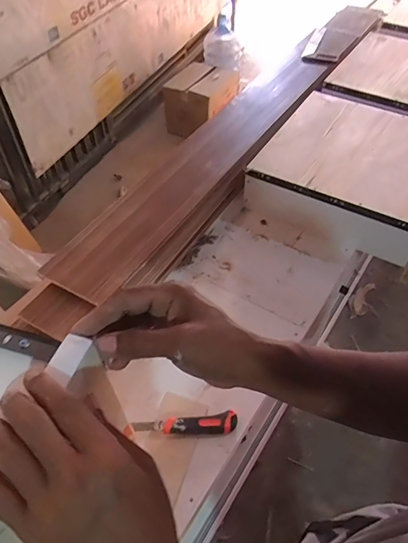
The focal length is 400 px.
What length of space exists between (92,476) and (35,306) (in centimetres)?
66.6

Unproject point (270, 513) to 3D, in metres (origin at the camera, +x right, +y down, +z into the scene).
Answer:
(0.234, 0.853, 1.324)

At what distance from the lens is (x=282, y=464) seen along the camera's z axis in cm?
141.9

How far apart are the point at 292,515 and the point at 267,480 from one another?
141 millimetres

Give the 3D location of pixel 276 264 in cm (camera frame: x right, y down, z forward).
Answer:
(17.9, -1.3, 100.1)

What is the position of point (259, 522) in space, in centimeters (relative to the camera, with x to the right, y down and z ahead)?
(19.2, 86.8, 130.1)

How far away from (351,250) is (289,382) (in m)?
0.808

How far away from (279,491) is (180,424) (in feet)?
2.958

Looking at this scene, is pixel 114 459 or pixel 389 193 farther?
pixel 389 193

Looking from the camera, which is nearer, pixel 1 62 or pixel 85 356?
pixel 85 356

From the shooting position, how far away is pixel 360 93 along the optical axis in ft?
4.429

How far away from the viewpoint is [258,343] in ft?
1.045

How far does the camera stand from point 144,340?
30.4cm

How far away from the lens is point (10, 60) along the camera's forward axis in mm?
2002

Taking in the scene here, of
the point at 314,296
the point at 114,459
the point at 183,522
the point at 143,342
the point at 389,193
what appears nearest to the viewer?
the point at 114,459

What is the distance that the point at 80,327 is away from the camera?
323 millimetres

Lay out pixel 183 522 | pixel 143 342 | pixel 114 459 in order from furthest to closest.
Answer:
pixel 183 522 > pixel 143 342 > pixel 114 459

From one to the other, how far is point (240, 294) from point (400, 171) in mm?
527

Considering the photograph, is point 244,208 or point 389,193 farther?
point 244,208

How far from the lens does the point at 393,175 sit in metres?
1.043

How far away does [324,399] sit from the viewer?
344mm

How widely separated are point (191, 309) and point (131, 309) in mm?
51

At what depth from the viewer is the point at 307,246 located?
112.4 cm
